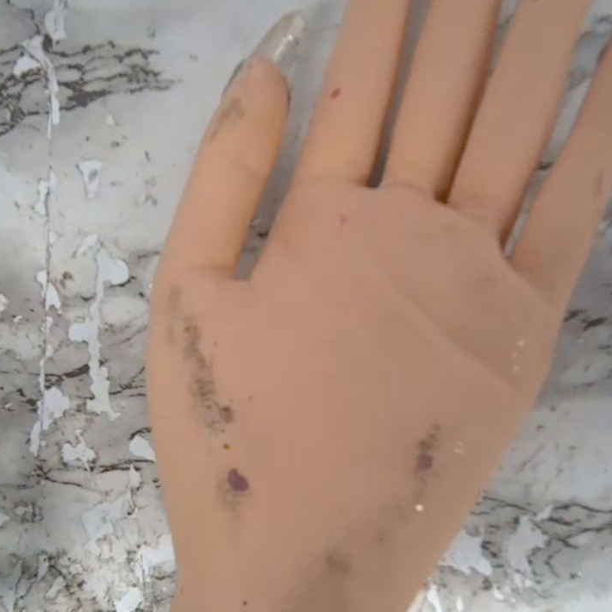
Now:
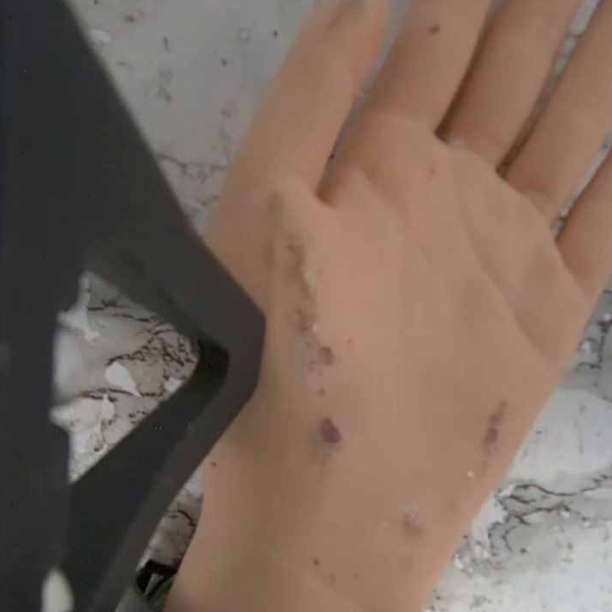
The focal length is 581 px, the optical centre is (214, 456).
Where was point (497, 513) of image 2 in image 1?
[536, 538]
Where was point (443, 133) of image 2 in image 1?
[372, 180]
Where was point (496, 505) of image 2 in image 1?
[533, 530]
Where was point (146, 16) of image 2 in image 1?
[128, 139]
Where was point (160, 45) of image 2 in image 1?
[141, 158]
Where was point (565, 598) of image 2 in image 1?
out of view
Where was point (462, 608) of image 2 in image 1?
out of view
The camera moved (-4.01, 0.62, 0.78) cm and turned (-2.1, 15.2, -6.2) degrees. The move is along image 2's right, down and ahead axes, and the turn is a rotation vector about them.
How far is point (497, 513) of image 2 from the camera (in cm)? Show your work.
Match in image 1: (536, 538)
Lens distortion: small
With the camera's turn undone = (536, 538) rotated by (2.1, -15.2, 6.2) degrees = (348, 532)
Parallax in x = 348 - 497 = -149 px
Pixels from centre = 348 - 214 = 134 px
Depth = (focal length * move right - pixels from centre * move ahead) / parallax = (581 * (-4.01) - 134 * 0.78) / (-149) = (-2329.81 - 104.52) / (-149) = -2434.33 / (-149) = 16.3 cm
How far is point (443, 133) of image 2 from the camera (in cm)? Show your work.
Match in image 1: (372, 180)
Lens distortion: small, but non-square pixels can throw off triangulation
Depth by eye ≈ 12.1 cm
